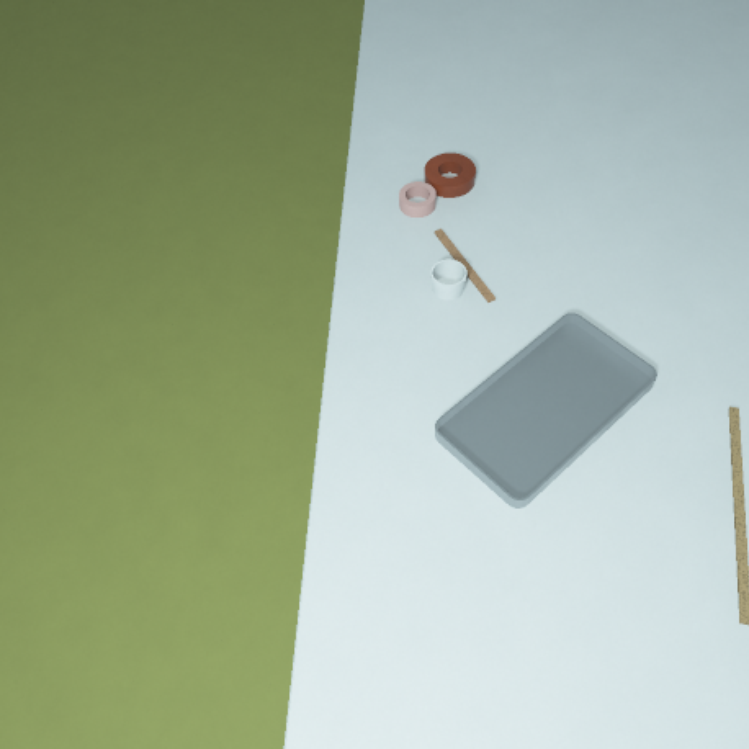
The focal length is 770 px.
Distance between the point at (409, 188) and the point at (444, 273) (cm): 15
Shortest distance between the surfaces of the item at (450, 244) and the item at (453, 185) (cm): 6
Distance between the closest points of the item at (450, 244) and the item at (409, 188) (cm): 3
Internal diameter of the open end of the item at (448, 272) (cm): 4
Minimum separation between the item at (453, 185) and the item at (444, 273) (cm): 14
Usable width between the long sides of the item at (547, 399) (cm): 12
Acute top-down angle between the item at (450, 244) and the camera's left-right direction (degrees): 64
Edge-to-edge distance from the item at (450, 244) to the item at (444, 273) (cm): 1
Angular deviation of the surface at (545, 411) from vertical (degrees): 90
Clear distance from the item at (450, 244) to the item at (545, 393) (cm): 8
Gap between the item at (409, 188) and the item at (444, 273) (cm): 11
